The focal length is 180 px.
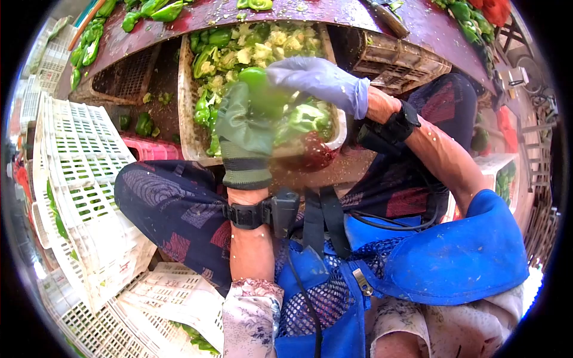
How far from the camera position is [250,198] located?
228 millimetres

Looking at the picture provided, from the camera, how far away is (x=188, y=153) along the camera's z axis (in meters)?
0.368

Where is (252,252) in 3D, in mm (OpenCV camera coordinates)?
(-46, 120, 237)

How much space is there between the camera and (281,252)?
0.280m

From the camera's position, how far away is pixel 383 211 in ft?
0.873

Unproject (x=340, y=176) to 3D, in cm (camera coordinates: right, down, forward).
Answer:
(19.9, 3.2, 64.4)

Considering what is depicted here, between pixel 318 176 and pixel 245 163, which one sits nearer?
pixel 245 163

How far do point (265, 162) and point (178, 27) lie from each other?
0.379 m

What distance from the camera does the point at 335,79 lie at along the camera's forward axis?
0.632ft

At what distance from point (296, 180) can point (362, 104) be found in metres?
0.465

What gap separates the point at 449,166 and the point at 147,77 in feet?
3.532

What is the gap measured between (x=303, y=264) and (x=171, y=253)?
210 mm

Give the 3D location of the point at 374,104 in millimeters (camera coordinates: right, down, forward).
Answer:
(108, -76, 194)

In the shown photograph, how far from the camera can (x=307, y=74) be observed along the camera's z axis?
20.2 centimetres

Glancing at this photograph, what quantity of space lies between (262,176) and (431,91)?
0.365 meters

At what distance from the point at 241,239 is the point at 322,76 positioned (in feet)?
0.773

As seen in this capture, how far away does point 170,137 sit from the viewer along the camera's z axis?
0.661 m

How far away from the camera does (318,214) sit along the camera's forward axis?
0.290 meters

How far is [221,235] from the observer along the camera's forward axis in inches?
10.44
